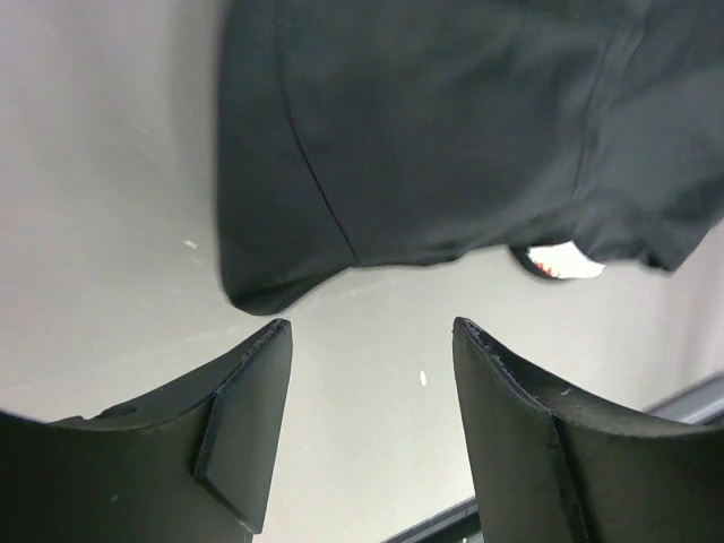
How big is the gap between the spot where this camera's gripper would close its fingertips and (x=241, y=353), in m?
0.051

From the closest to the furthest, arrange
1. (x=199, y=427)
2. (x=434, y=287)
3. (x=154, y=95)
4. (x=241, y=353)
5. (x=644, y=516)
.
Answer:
(x=644, y=516) → (x=199, y=427) → (x=241, y=353) → (x=154, y=95) → (x=434, y=287)

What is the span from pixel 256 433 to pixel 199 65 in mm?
124

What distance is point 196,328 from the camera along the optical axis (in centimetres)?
18.5

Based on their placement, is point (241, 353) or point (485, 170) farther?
point (485, 170)

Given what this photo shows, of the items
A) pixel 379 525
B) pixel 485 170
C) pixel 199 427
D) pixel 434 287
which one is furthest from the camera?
pixel 379 525

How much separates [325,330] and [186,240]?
75mm

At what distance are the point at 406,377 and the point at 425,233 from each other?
10.5cm

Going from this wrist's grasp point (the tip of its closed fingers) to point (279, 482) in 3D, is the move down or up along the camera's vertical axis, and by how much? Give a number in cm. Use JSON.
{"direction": "down", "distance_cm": 9.3}

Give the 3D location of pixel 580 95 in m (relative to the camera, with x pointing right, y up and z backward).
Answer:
(0.090, 0.074, -0.185)

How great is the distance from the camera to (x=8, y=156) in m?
0.140

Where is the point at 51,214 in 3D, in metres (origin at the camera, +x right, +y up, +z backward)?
(-0.109, 0.020, -0.150)

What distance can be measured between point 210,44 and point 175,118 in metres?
0.028

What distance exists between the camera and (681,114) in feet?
0.817

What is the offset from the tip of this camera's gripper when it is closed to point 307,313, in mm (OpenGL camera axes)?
(-29, 0, -54)

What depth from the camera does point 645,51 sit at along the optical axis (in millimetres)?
216

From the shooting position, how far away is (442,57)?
6.42 inches

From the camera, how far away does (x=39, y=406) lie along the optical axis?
6.73 inches

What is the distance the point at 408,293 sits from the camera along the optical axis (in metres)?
0.221

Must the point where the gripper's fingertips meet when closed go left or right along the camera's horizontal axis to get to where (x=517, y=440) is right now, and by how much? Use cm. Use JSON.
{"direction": "right", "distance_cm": 2.7}

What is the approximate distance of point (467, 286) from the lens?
0.235 metres

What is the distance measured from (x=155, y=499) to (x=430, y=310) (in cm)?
18.1

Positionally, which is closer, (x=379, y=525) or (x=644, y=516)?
(x=644, y=516)

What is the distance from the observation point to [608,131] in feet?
0.762

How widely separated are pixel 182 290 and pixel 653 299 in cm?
30.5

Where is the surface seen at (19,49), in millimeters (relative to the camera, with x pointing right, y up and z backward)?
(-105, 67, -132)

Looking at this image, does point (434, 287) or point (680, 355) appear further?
point (680, 355)
